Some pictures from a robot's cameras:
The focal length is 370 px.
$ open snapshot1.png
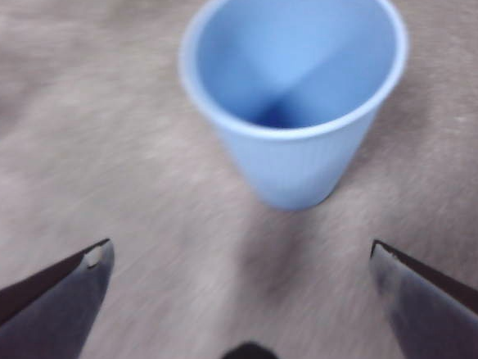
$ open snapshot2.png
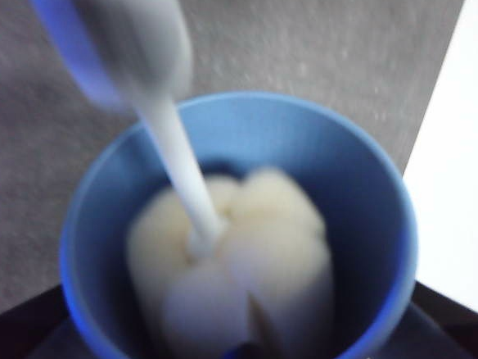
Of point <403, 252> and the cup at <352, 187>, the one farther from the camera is the cup at <352, 187>.
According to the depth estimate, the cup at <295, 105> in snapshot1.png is 213 mm from the camera.
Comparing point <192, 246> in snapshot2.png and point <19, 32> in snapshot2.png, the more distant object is point <19, 32> in snapshot2.png.
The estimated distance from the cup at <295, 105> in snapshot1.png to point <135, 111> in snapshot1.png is 123 mm.
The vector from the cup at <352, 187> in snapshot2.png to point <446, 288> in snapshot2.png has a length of 684 mm.
